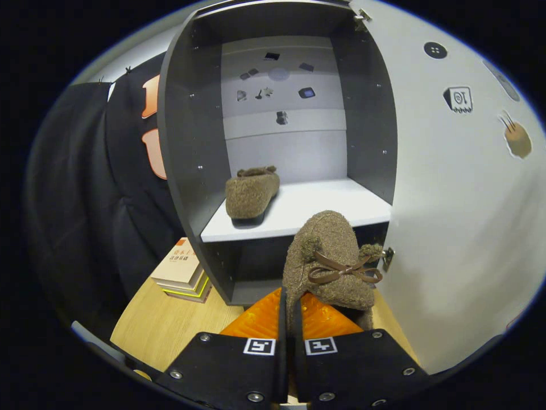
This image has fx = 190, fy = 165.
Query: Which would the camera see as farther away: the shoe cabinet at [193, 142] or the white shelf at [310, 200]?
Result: white shelf
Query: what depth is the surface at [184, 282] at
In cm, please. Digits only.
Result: 40.8
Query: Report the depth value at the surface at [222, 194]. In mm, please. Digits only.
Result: 424
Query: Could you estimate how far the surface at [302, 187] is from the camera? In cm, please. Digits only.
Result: 48.4
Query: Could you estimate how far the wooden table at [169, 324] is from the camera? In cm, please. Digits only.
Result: 35.7
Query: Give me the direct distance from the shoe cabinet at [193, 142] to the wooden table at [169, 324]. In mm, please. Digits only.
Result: 535
